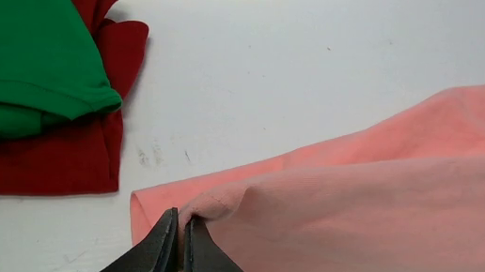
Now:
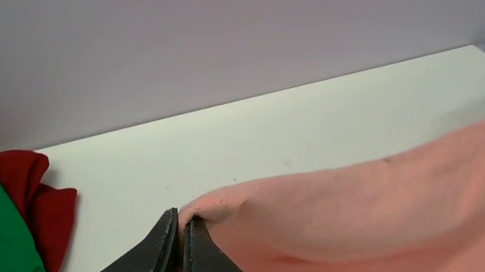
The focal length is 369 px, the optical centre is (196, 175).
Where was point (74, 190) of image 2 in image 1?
[147, 28]
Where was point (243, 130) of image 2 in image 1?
[341, 7]
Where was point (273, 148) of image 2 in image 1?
[376, 28]
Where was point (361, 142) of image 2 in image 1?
[483, 37]
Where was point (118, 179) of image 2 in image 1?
[195, 31]
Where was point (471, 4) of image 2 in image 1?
out of view
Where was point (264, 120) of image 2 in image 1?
[366, 1]
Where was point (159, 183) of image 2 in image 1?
[241, 41]
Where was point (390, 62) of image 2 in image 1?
out of view
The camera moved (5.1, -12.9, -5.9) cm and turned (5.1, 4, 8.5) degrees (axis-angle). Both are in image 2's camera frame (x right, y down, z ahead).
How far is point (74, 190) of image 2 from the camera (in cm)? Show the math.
Match in image 1: (147, 28)
Lens distortion: small
Corrected for the turn = (147, 28) rotated by (-5.1, -4, -8.5) degrees = (104, 74)
Shift in y = 74 - 190 = -116 px
Pixels from centre = 74 - 175 = -101 px
Depth = (focal length * move down - pixels from centre * move ahead) / shift = (369 * (-12.9) - (-101) * (-5.9)) / (-116) = (-4760.1 - 595.9) / (-116) = -5356 / (-116) = 46.2 cm
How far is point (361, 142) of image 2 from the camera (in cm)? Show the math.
Match in image 1: (483, 37)
Lens distortion: small
Corrected for the turn = (483, 37) rotated by (-5.1, -4, -8.5) degrees = (417, 43)
Shift in y = 43 - 142 = -99 px
Pixels from centre = 43 - 175 = -132 px
Depth = (focal length * move down - pixels from centre * move ahead) / shift = (369 * (-12.9) - (-132) * (-5.9)) / (-99) = (-4760.1 - 778.8) / (-99) = -5538.9 / (-99) = 55.9 cm
